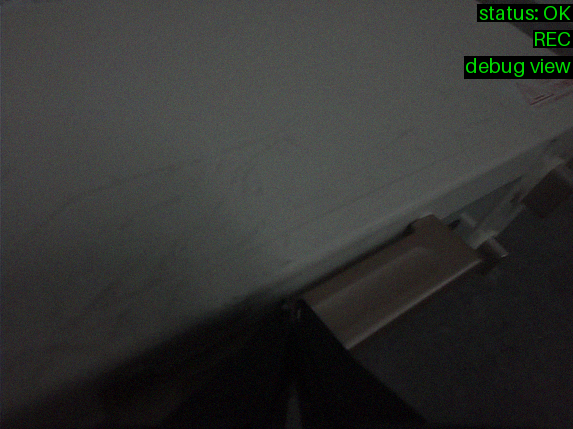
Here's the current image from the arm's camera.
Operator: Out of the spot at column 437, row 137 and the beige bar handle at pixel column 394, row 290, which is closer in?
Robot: The beige bar handle at pixel column 394, row 290
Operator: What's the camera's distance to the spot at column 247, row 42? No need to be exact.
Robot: Approximately 20 centimeters
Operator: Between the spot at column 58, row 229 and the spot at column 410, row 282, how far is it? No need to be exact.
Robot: Approximately 12 centimeters
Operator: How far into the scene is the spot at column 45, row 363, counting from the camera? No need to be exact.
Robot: Approximately 10 centimeters
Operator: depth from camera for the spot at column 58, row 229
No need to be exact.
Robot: Approximately 12 centimeters
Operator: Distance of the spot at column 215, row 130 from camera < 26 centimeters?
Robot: Yes
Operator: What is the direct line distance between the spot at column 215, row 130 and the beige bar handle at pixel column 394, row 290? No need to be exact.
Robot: Approximately 9 centimeters
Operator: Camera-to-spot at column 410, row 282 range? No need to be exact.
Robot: Approximately 14 centimeters
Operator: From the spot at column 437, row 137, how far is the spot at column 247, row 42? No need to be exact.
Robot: Approximately 10 centimeters
